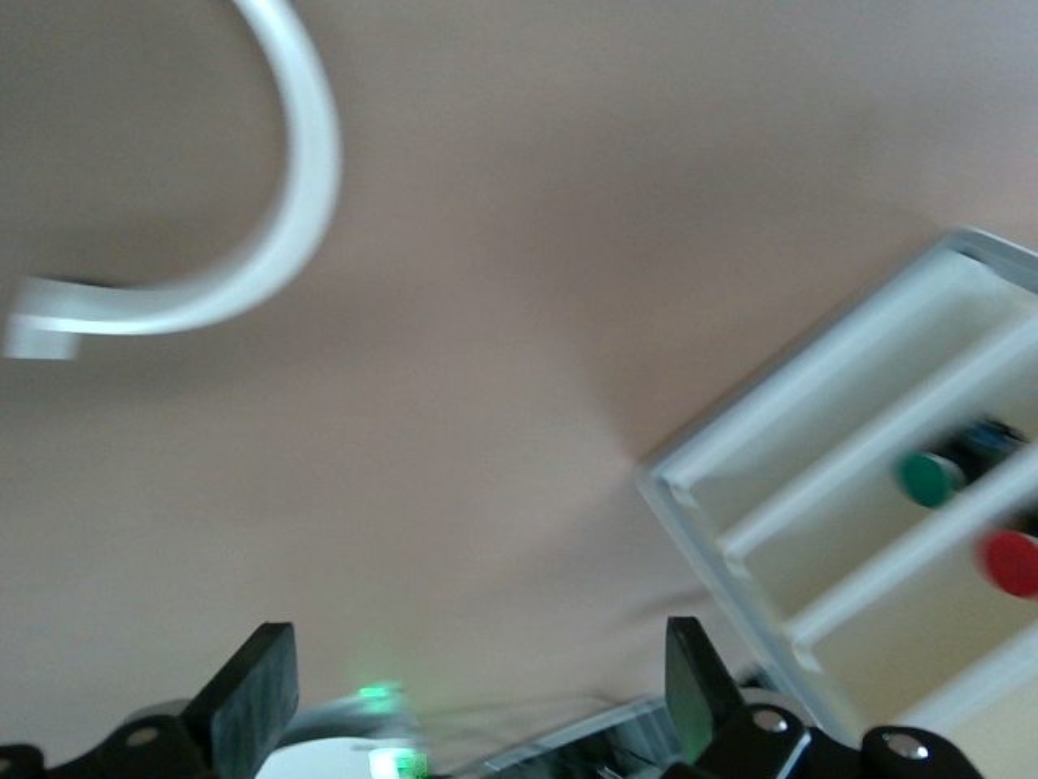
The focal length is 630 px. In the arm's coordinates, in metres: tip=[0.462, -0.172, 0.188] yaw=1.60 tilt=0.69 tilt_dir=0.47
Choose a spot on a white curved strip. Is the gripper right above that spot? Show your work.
White curved strip: pixel (55, 312)
Spot straight below the gripper: (365, 278)
Error right in the image ≈ -0.126 m
Error up in the image ≈ 0.017 m, after correcting for the viewing angle (in raw pixels, the point is below the landing spot)
Image right, in the arm's axes = (cos(yaw), sin(yaw)) = (cos(1.60), sin(1.60)) = (-0.029, 1.000)
Image up, in the arm's axes = (-sin(yaw), cos(yaw)) = (-1.000, -0.029)
Move = error right × image right + error up × image up = -0.126 × (-0.029, 1.000) + 0.017 × (-1.000, -0.029) = (-0.013, -0.126) m
Target = tip + move = (0.462, -0.172) + (-0.013, -0.126) = (0.449, -0.298) m
Length of the move = √((-0.013)² + (-0.126)²) = 0.127 m
Lined up (within 0.02 m)? 0.127 ≥ 0.02, so no
